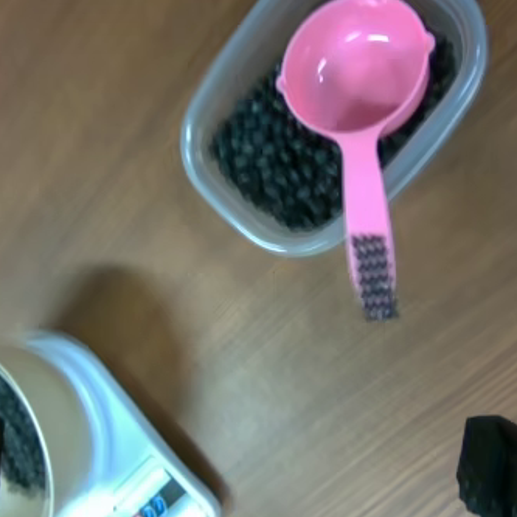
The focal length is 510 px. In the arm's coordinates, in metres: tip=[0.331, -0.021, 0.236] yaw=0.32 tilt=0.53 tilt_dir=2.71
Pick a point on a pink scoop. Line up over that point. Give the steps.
Pink scoop: at (353, 76)
Going straight down, the gripper lands at: (387, 284)
Gap right in the image ≈ -0.016 m
Gap up in the image ≈ 0.118 m
Image right, in the arm's axes = (cos(yaw), sin(yaw)) = (cos(0.32), sin(0.32)) = (0.949, 0.315)
Image up, in the arm's axes = (-sin(yaw), cos(yaw)) = (-0.315, 0.949)
Move = gap right × image right + gap up × image up = -0.016 × (0.949, 0.315) + 0.118 × (-0.315, 0.949) = (-0.052, 0.107) m
Target = tip + move = (0.331, -0.021) + (-0.052, 0.107) = (0.279, 0.086) m
Distance to move = √((-0.052)² + 0.107²) = 0.119 m
Lined up already (within 0.02 m)? 0.119 ≥ 0.02, so no
